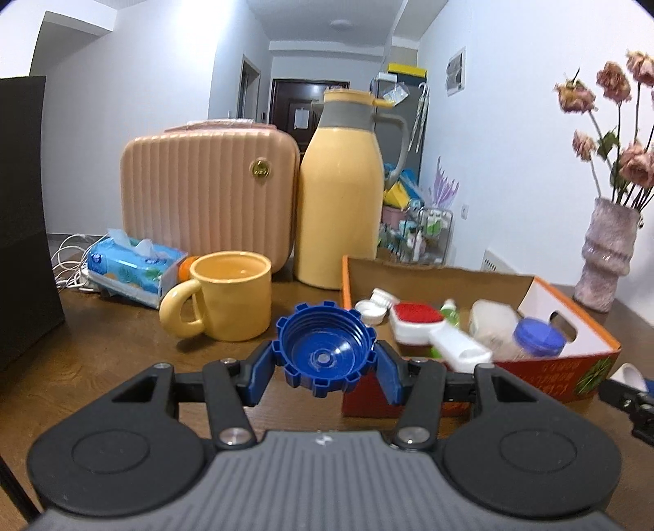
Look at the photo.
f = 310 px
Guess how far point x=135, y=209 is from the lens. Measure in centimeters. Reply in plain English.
Point x=135, y=209 appears at a camera distance of 43.9 cm.
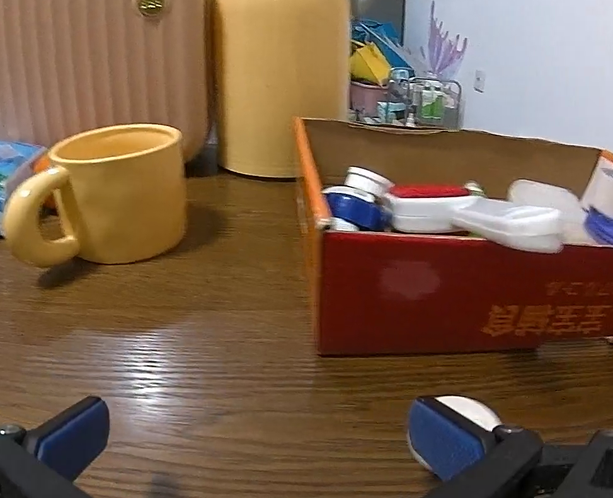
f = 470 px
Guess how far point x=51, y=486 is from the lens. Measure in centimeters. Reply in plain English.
Point x=51, y=486 appears at a camera distance of 6.5 cm.
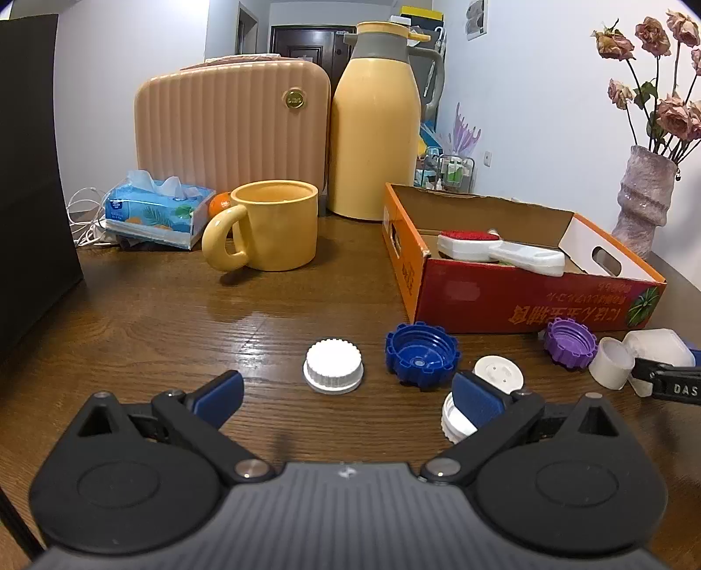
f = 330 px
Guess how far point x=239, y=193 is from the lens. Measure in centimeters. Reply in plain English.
Point x=239, y=193 appears at a camera distance of 34.5 cm.
